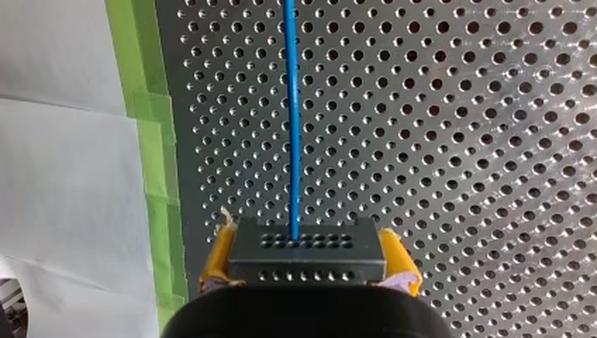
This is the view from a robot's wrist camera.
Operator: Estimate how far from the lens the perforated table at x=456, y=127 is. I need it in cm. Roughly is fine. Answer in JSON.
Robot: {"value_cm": 33}
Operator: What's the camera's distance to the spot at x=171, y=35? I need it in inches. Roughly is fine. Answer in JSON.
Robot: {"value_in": 14}
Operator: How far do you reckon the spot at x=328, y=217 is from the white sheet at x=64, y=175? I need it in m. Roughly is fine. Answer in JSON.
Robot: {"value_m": 0.31}
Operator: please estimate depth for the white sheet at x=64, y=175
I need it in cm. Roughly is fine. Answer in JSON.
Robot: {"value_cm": 48}
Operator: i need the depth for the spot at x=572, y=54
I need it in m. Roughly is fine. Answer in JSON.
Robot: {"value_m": 0.29}
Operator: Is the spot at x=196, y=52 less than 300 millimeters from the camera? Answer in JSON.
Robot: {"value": false}
